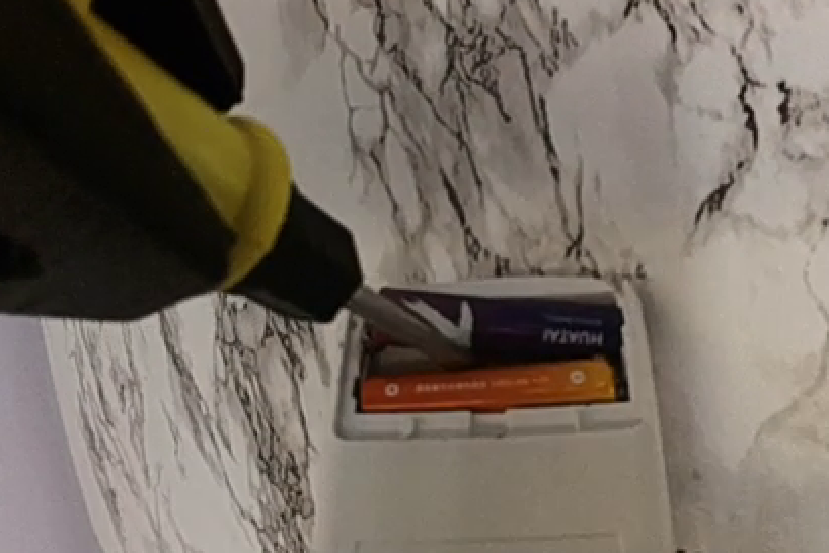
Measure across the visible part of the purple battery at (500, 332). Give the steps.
True size ≈ 1.1 cm
Edge pixels: (499, 358), (503, 297)
Size in the image = √((503 - 499)² + (358 - 297)²) = 61 px
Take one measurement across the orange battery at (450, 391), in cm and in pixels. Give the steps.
True size ≈ 4.2 cm
Edge pixels: (359, 399), (615, 379)
Size in the image = √((615 - 359)² + (399 - 379)²) = 257 px
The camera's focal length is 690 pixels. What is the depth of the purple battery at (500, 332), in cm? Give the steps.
Depth = focal length × true size / size in the image = 690 × 1.1 / 61 = 12.4 cm
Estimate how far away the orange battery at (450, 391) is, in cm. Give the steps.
Depth = focal length × true size / size in the image = 690 × 4.2 / 257 = 11.3 cm
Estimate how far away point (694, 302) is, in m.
0.119
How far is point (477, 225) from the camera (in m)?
0.149
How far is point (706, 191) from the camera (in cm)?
11.5
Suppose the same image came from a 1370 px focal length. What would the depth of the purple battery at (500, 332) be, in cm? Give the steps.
Depth = focal length × true size / size in the image = 1370 × 1.1 / 61 = 24.7 cm
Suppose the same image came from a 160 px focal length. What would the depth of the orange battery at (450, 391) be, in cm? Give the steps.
Depth = focal length × true size / size in the image = 160 × 4.2 / 257 = 2.6 cm
